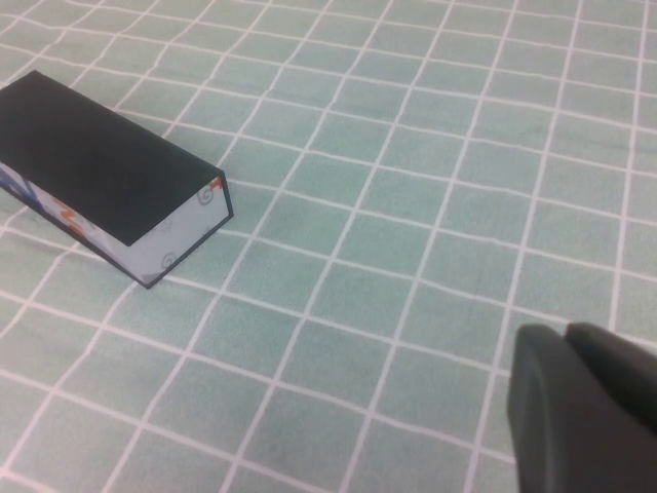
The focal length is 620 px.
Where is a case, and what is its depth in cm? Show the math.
Pixel: (103, 169)
Endpoints: (62, 230), (136, 124)
Size in the image = sqrt((136 - 62)**2 + (230 - 124)**2) = 129 px
True size ~ 7.6 cm
Depth = focal length * true size / size in the image = 620 * 7.6 / 129 = 36.5 cm
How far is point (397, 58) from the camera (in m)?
0.471
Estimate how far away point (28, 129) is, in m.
0.372
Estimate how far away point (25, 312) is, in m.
0.338
